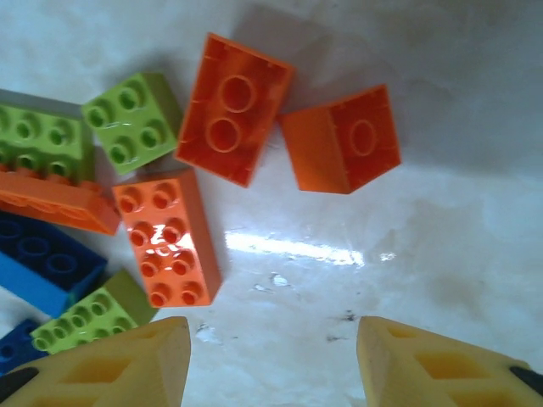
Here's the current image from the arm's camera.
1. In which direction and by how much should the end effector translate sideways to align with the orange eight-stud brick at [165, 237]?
Left: 4.7 centimeters
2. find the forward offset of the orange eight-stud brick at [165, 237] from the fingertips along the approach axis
5.8 centimeters
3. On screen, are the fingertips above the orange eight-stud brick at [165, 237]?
No
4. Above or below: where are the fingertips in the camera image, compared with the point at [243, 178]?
Below
